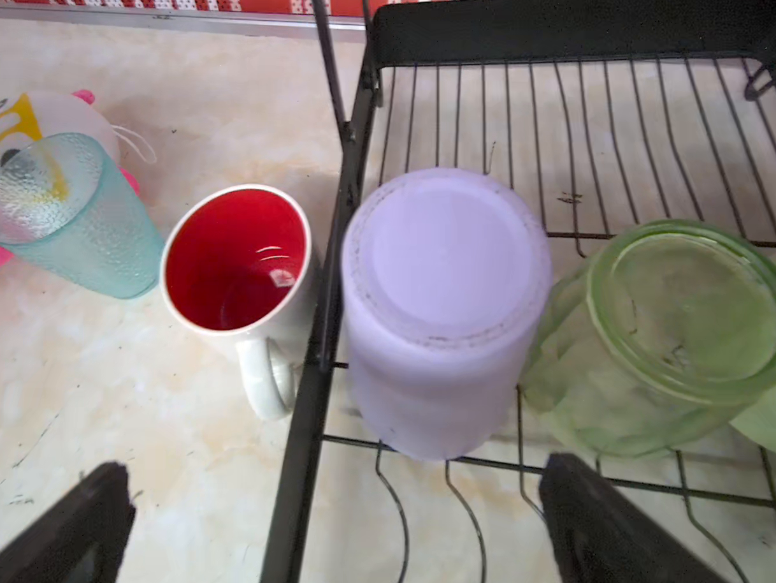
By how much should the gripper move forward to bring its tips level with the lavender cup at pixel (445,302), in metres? To be level with the lavender cup at pixel (445,302), the gripper must still advance 0.040 metres.
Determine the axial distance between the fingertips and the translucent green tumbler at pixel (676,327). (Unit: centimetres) To be level with the translucent green tumbler at pixel (676,327), the gripper must still advance 6.2 centimetres.
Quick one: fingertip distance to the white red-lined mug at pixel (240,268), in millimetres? The white red-lined mug at pixel (240,268) lies roughly 198 millimetres from the fingertips.
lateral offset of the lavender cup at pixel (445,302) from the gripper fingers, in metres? The off-center distance of the lavender cup at pixel (445,302) from the gripper centerline is 0.031 metres right.
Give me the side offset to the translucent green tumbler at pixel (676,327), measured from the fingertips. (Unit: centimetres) To be in line with the translucent green tumbler at pixel (676,327), the fingertips should slide 11.9 centimetres right.
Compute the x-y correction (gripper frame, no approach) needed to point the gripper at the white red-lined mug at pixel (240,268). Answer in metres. To center the white red-lined mug at pixel (240,268) on the tool axis, the gripper moves 0.062 metres left and 0.045 metres down.
